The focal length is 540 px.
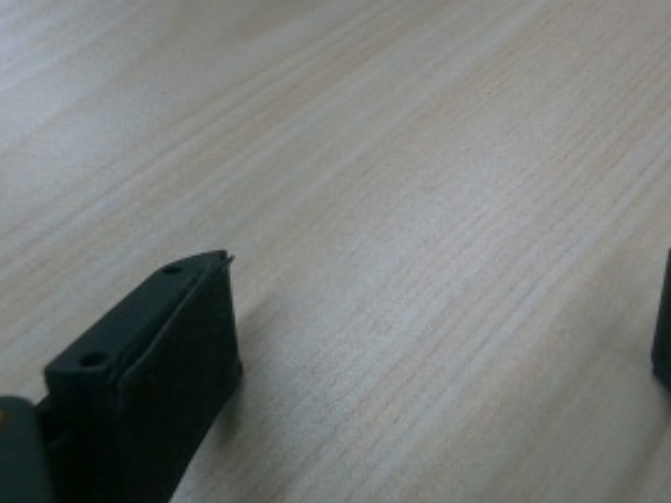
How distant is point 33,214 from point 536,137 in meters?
0.118

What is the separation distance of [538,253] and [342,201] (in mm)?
45

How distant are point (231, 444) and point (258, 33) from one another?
0.108 m

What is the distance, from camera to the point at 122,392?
61mm

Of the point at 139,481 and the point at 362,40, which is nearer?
the point at 139,481

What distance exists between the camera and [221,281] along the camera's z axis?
0.281 ft

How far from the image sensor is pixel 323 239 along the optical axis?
0.391 feet

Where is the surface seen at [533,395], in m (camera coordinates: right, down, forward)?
(0.038, 0.027, 0.099)

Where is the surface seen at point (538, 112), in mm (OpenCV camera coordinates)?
(51, -35, 130)

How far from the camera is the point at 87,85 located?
5.79 inches

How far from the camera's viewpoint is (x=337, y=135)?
0.435ft

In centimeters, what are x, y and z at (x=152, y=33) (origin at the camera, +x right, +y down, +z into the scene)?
(-5.0, -6.0, 15.4)

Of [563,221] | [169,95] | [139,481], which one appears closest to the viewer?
[139,481]

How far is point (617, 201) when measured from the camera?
11.6 centimetres

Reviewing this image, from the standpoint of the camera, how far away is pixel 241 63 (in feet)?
0.480

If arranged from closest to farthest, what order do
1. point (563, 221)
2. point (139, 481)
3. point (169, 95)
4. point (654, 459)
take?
point (139, 481) → point (654, 459) → point (563, 221) → point (169, 95)

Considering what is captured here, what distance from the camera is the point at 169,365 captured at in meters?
0.070

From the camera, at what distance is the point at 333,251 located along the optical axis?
0.386ft

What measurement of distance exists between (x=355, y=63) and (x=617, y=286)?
0.285ft

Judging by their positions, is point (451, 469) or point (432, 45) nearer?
point (451, 469)

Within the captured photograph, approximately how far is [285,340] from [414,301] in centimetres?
2.7

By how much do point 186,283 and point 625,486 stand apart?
82mm
